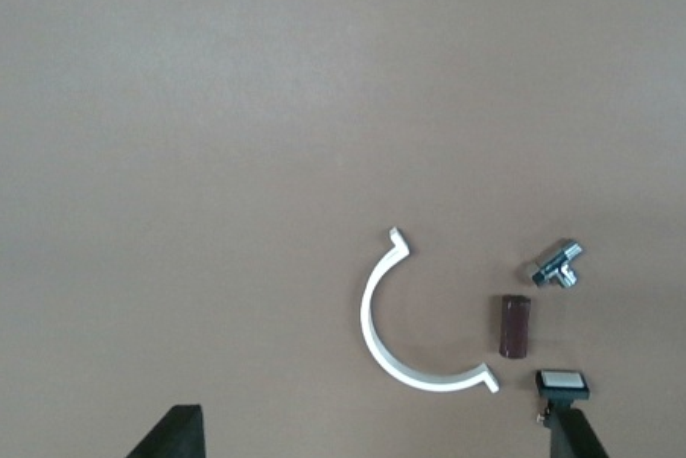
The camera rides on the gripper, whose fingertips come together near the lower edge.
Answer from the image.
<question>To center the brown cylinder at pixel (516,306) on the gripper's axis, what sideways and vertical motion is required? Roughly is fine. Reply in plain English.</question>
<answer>The in-plane displacement from the gripper axis to the brown cylinder at pixel (516,306) amounts to 11 cm right and 7 cm down.</answer>
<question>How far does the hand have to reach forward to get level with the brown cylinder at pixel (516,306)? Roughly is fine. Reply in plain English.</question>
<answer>Along the tool axis, the brown cylinder at pixel (516,306) sits beyond the tool tip by 43 cm.</answer>
